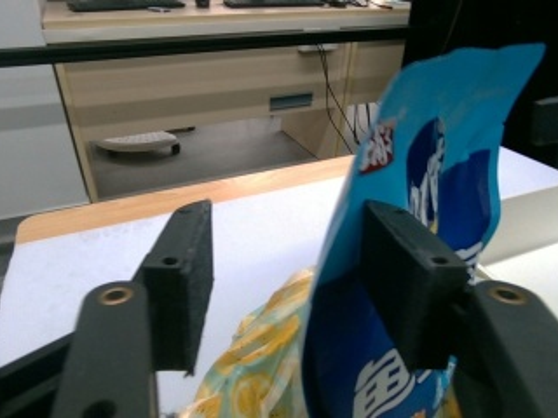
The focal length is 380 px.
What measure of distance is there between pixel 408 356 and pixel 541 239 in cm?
47.0

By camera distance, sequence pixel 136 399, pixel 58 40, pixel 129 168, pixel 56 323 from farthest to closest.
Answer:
pixel 129 168 > pixel 58 40 > pixel 56 323 > pixel 136 399

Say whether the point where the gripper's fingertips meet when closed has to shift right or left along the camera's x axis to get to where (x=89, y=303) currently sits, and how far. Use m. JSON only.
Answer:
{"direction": "left", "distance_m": 0.035}

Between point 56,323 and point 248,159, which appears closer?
point 56,323

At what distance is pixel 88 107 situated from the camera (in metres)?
1.311

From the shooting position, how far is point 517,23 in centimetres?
120.0

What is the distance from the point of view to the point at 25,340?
1.026 ft

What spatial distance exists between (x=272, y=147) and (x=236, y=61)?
2.367ft

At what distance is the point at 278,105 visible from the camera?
5.414 ft

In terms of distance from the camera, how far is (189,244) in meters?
0.083

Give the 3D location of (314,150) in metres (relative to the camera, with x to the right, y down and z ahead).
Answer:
(0.188, -0.315, 2.061)

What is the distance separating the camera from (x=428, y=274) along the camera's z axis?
75mm

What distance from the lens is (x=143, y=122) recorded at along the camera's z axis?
1429 mm

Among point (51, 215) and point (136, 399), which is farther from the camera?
point (51, 215)

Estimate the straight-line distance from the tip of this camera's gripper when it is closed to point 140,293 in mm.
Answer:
53

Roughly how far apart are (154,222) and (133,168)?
1.517 m

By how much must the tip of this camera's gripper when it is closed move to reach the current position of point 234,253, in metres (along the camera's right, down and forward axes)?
(-0.052, 0.043, 0.313)

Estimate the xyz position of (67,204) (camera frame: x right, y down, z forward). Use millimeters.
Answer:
(-822, -17, 1406)

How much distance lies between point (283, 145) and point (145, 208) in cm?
171.5

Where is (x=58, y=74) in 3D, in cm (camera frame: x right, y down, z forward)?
(-73.4, -45.0, 119.9)

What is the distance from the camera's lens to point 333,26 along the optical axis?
151.6 cm

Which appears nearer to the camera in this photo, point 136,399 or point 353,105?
point 136,399

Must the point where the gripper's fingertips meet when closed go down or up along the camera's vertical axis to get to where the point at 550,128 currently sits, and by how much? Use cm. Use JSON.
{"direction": "up", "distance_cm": 5.1}

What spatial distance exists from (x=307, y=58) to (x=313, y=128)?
0.479 meters

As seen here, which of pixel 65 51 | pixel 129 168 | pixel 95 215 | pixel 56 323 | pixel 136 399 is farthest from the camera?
pixel 129 168

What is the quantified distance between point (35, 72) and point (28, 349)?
3.807 ft

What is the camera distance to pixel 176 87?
141.9 centimetres
